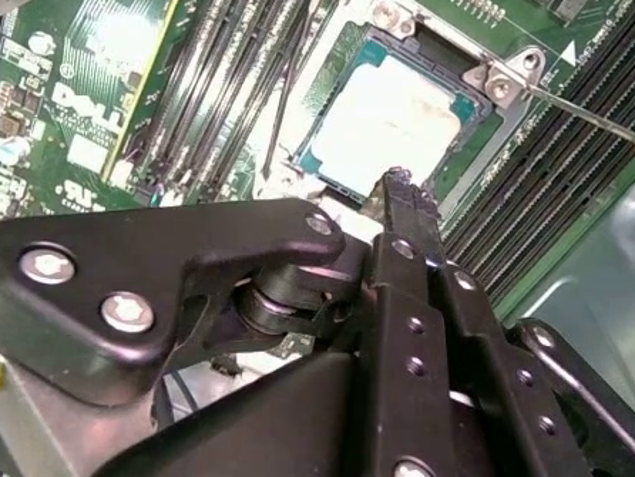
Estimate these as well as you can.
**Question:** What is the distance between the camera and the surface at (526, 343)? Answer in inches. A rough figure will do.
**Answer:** About 4 in.

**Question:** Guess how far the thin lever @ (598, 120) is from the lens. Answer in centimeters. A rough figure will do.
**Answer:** About 19 cm.

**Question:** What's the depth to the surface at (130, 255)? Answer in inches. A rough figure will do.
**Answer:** About 3 in.

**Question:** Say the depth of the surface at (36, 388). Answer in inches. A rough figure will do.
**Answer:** About 3 in.

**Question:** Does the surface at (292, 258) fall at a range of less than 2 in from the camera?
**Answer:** No.

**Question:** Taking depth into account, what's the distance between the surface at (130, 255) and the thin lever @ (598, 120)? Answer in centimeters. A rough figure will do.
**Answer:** About 17 cm.

